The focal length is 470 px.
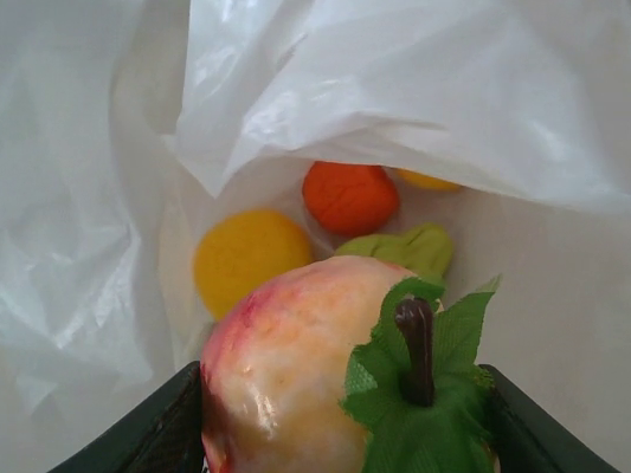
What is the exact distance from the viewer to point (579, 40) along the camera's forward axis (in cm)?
32.5

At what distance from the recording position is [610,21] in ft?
1.075

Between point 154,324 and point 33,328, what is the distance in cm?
13.3

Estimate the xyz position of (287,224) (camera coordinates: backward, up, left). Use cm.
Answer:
(-29.6, 0.8, 1.8)

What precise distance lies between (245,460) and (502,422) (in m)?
0.043

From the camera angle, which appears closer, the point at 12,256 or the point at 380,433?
the point at 380,433

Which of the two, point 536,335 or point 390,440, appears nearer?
point 390,440

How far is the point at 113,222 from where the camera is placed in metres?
0.422

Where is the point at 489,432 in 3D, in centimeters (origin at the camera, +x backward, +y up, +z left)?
(-7.9, -3.4, -3.0)

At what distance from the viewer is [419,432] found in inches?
2.85

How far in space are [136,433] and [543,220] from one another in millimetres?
271

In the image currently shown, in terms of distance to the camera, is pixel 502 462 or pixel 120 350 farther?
pixel 120 350

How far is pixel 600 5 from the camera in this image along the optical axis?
337 mm

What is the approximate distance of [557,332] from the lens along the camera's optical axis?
0.248m

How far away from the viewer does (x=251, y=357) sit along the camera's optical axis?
83 mm

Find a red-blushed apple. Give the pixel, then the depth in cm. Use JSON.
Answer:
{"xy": [281, 400], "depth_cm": 7.7}

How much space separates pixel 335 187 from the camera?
300mm

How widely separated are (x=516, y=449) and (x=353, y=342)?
0.031 m
